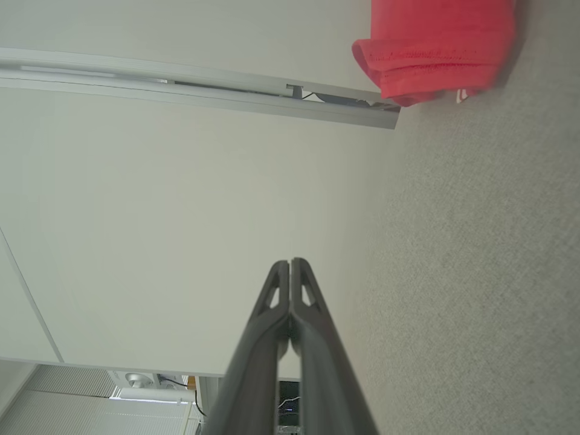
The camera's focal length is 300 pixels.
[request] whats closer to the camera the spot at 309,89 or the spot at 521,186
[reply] The spot at 521,186.
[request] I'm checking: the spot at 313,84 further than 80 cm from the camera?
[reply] No.
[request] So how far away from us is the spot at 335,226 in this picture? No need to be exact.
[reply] Approx. 79 cm.
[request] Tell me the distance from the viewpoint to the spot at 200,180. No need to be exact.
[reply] Approx. 72 cm.
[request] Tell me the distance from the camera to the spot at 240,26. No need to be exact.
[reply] Approx. 56 cm.
